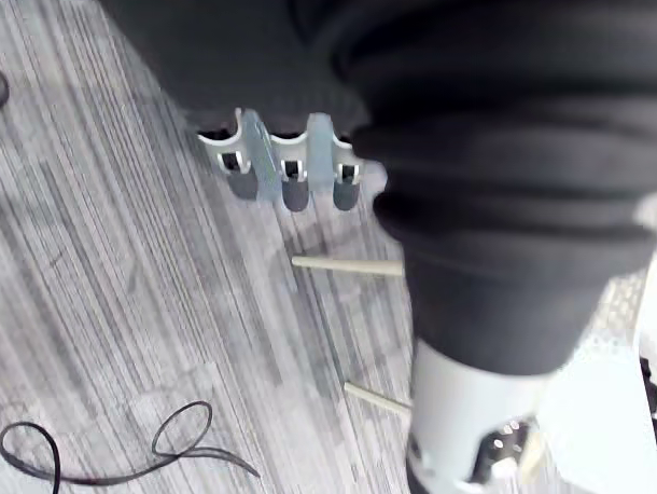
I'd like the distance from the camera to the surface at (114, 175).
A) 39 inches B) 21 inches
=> B) 21 inches
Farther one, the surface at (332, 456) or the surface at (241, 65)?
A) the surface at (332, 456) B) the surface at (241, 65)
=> A) the surface at (332, 456)
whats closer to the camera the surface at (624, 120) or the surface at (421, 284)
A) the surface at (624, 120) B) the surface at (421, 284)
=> A) the surface at (624, 120)
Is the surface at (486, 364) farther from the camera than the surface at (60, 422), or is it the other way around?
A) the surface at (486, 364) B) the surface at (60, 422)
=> B) the surface at (60, 422)
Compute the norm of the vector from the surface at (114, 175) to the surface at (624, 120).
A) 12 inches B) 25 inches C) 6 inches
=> B) 25 inches
